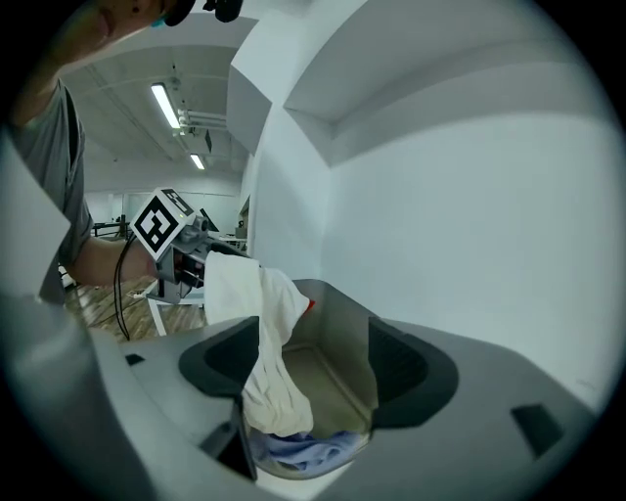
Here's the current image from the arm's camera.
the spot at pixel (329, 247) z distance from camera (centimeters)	40
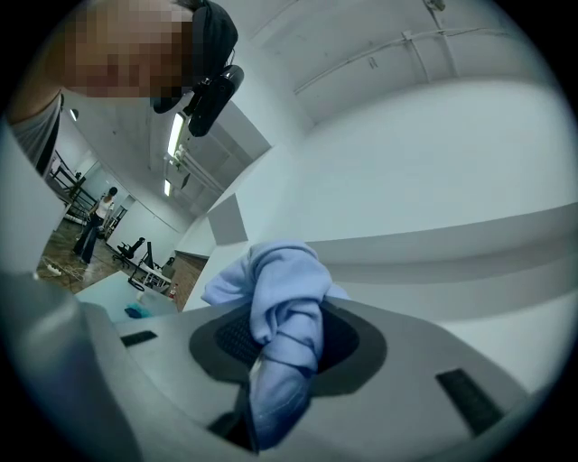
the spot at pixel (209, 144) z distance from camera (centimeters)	209
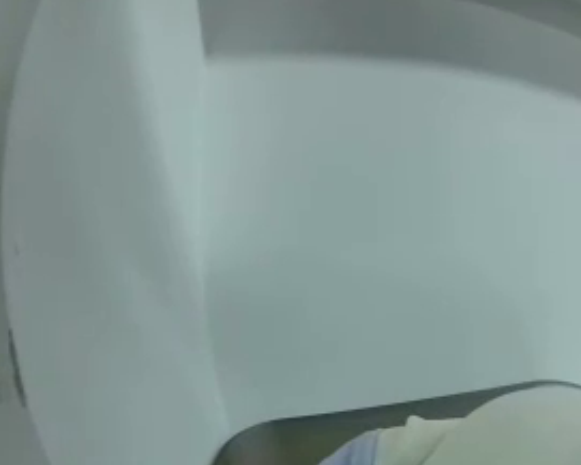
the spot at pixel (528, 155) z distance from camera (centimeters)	28
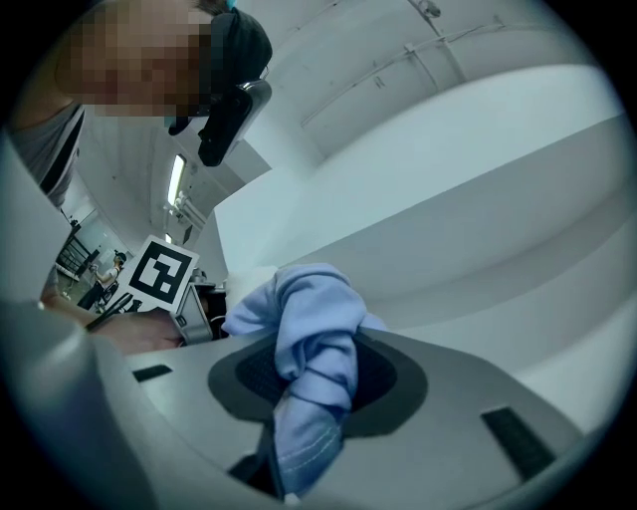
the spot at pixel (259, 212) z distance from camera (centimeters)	48
